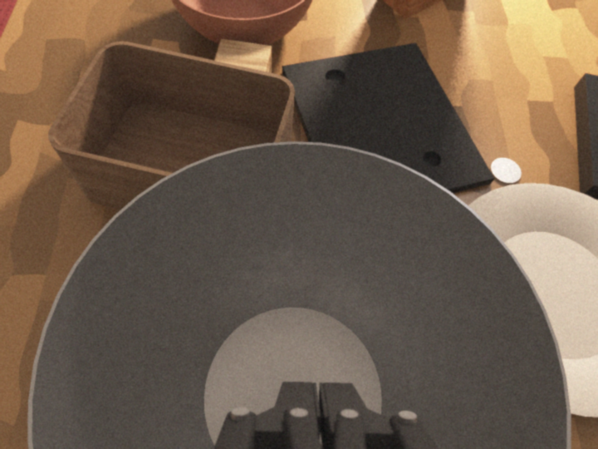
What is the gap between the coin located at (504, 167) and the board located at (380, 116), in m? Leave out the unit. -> 0.005
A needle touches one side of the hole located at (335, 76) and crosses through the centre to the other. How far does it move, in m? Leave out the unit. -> 0.019
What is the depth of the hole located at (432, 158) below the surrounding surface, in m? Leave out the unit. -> 0.007
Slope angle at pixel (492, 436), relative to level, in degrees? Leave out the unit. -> 69
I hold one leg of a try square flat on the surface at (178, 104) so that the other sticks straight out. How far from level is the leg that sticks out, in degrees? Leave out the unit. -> 0
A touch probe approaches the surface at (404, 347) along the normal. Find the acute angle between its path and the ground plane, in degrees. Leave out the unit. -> 38
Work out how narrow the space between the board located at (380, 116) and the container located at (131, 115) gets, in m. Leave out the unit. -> 0.016
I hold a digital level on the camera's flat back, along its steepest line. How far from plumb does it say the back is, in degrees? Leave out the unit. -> 62
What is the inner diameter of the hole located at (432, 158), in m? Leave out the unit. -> 0.015
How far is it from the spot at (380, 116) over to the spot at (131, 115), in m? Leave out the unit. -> 0.211
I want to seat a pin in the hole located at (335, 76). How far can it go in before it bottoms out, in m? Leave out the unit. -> 0.005
